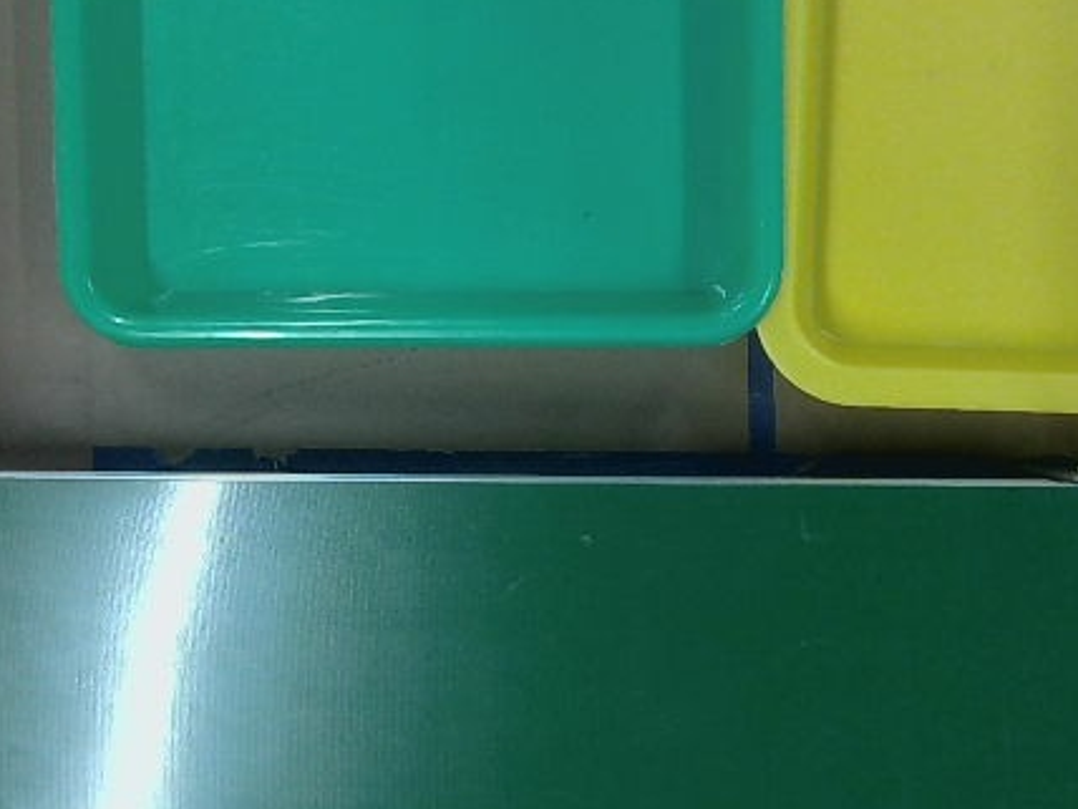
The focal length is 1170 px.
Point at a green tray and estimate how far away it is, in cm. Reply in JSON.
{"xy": [384, 102], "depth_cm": 42.1}
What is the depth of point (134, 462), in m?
0.432
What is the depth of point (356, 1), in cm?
41.8
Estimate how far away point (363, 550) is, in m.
0.368
